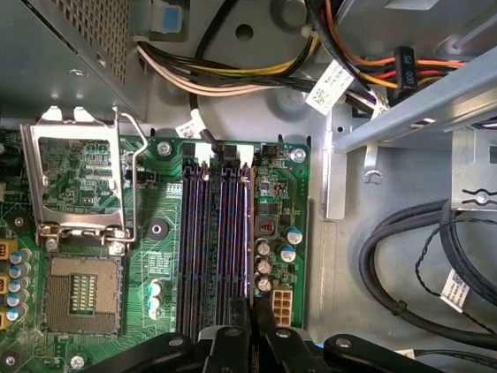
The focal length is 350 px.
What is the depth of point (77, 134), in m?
0.167
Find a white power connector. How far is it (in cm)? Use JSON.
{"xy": [280, 300], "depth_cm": 17.8}
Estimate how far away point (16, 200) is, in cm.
18.9
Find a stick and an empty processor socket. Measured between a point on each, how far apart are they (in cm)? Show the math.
Stick: pixel (251, 289), depth: about 17.8 cm
Empty processor socket: pixel (85, 289), depth: about 18.7 cm
Offset across the image: about 8.9 cm
Depth offset = 18.7 - 17.8 = 0.9 cm
Straight-line distance = sqrt(offset across the image^2 + depth offset^2) = sqrt(8.9^2 + 0.9^2) = 8.9 cm
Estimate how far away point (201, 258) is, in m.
0.183
